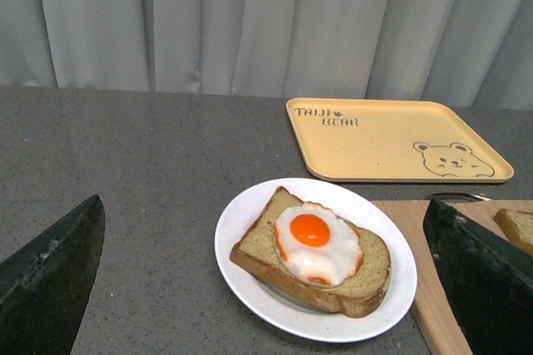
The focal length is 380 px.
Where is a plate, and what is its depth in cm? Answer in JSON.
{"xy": [280, 310], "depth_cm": 33.9}
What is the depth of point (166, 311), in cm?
35.1
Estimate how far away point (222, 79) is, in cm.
72.3
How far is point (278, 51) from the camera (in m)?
0.677
